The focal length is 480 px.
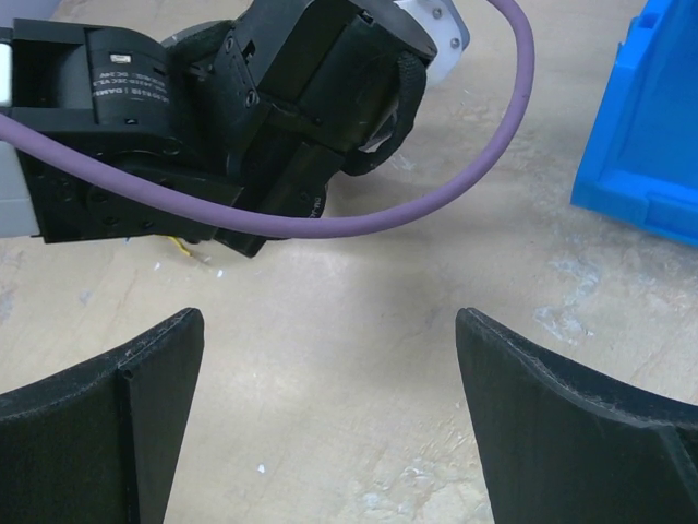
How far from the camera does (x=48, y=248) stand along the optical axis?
49.4 cm

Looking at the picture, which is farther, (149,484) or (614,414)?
(149,484)

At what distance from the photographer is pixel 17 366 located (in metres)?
0.440

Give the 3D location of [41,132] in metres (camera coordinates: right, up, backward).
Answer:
(-0.099, 0.041, -0.148)

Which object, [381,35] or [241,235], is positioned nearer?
[381,35]

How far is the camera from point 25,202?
0.169m

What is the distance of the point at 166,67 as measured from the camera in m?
0.193

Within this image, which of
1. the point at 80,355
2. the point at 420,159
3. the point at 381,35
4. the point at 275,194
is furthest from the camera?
the point at 80,355

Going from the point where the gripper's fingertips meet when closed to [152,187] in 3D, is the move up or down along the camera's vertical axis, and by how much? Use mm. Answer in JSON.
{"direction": "up", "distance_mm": 43}

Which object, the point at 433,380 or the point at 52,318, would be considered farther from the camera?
the point at 52,318

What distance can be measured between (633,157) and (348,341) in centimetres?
24.1

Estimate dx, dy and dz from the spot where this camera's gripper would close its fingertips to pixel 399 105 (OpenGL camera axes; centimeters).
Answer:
(2.8, 8.3, -5.1)

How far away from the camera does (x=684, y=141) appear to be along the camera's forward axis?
332 mm

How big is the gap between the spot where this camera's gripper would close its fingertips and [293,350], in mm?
219

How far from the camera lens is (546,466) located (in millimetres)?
88

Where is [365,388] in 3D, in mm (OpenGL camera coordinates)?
(11, -89, -332)

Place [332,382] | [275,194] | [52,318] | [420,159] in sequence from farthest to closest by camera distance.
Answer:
[52,318], [420,159], [332,382], [275,194]

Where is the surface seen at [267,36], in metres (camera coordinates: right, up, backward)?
(-0.031, 0.086, -0.182)

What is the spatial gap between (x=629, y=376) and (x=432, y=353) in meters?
0.119

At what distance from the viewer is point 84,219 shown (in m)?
0.183

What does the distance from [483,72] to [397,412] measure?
0.290 metres

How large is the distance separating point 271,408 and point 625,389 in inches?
11.62

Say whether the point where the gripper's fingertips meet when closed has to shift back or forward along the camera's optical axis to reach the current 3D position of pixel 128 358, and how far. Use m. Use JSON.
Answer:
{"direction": "back", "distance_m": 0.051}

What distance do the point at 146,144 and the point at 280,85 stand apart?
0.056 meters

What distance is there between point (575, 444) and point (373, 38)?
0.509 ft

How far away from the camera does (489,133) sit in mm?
384

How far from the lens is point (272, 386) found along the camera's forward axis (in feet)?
1.160
